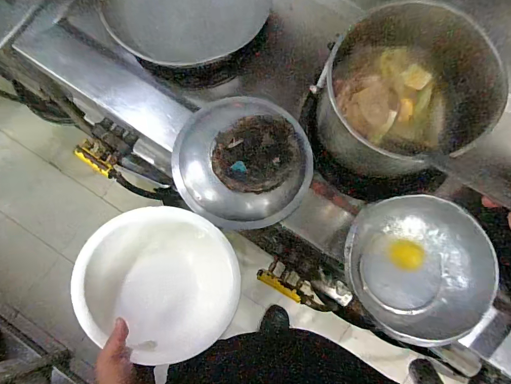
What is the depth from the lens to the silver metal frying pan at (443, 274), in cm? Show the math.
Opposite edges: (344, 270), (498, 270)
Actual span across the line of sight ≈ 30.2 cm
Span in the image = 498 − 344 = 154 px
Focal length ≈ 340 px
Distance from the camera = focal length × actual span / span in the image = 340 × 30.2 / 154 = 66.7 cm
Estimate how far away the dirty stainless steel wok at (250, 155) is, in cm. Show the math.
Opposite edges: (171, 162), (313, 162)
Actual span across the line of sight ≈ 30.2 cm
Span in the image = 313 − 171 = 142 px
Distance from the camera = focal length × actual span / span in the image = 340 × 30.2 / 142 = 72.3 cm
